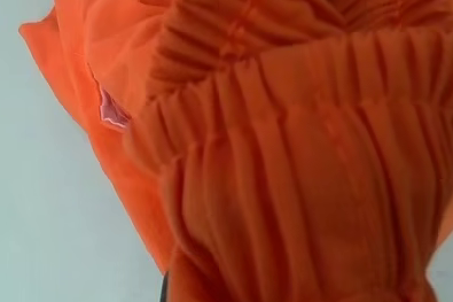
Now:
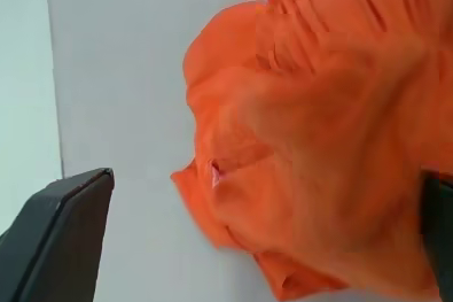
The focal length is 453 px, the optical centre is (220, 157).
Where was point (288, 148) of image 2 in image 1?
moved
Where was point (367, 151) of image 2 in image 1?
moved
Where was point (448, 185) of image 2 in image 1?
on the gripper
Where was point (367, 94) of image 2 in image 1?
moved
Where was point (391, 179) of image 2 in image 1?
moved
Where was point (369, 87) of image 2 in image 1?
moved
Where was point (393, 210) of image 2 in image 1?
moved
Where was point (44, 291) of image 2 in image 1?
on the gripper
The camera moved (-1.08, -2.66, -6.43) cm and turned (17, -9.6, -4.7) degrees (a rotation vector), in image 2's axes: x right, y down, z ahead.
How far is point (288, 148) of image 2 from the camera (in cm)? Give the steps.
Match in image 1: it moved, so can't triangulate
Estimated depth ≈ 8.7 cm
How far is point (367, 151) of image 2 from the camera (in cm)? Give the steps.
Match in image 1: it moved, so can't triangulate
Estimated depth ≈ 8.8 cm
